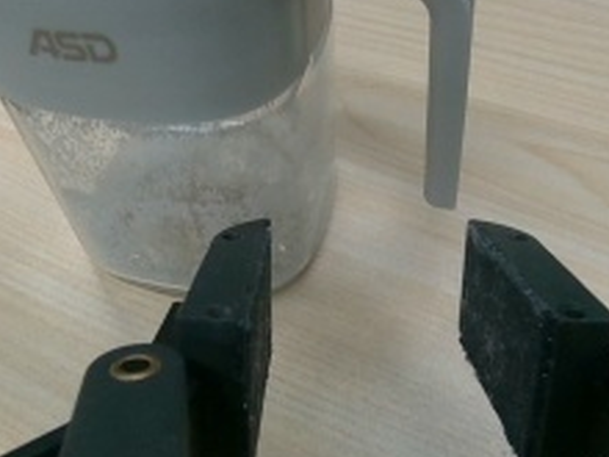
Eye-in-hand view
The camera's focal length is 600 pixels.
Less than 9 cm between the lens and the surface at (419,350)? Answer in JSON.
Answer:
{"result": false}
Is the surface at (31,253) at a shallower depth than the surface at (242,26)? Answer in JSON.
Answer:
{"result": false}
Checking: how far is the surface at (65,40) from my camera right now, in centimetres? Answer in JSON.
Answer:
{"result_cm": 10.8}
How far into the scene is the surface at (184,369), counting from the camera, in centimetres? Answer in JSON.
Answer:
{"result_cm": 6.9}
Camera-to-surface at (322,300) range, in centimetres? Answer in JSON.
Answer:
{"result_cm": 17.2}
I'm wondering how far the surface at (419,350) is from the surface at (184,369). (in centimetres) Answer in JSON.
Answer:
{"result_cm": 10.4}
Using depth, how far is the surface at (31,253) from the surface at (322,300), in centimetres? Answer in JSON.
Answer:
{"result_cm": 9.2}
